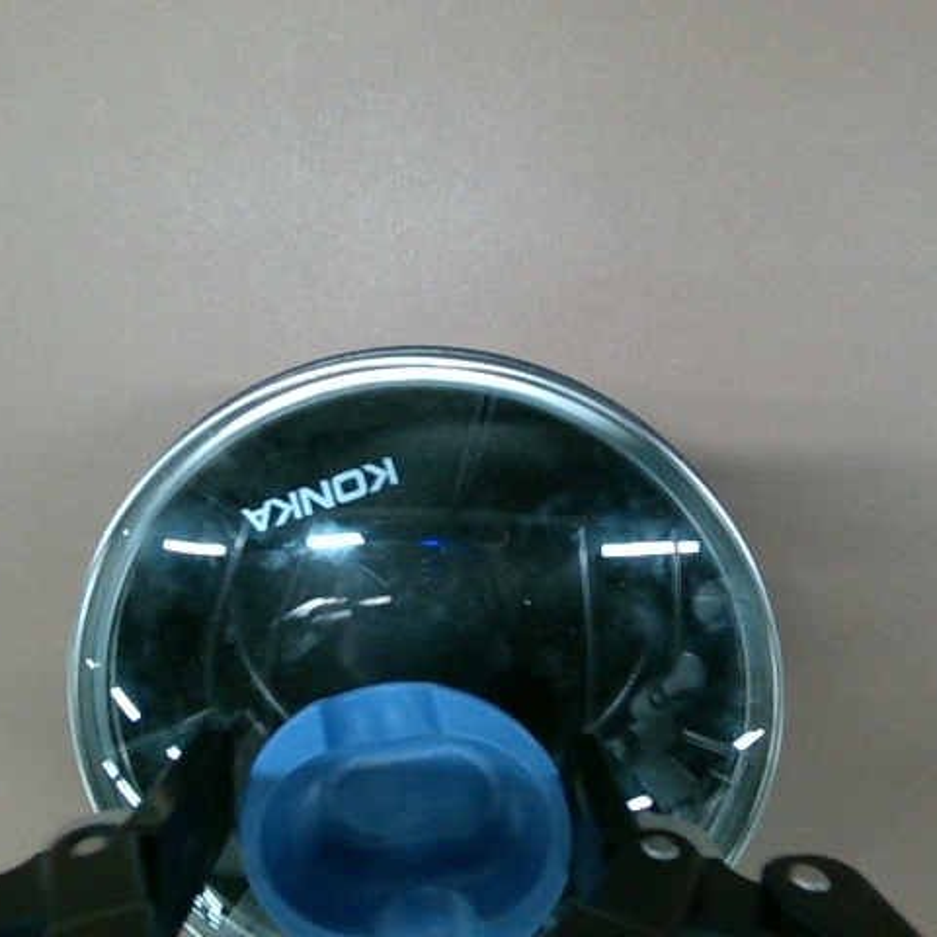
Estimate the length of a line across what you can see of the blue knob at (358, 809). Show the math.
True span ≈ 6.0 cm
Edge pixels: (241, 809), (569, 809)
Span in the image = 569 − 241 = 328 px
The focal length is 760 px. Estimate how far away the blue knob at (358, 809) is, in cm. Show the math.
Depth = focal length × true span / span in the image = 760 × 6.0 / 328 = 13.9 cm
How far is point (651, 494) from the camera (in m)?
0.18
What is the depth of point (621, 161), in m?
0.24
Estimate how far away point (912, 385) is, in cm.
25.0
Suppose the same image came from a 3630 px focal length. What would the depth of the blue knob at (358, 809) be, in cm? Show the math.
Depth = focal length × true span / span in the image = 3630 × 6.0 / 328 = 66.4 cm
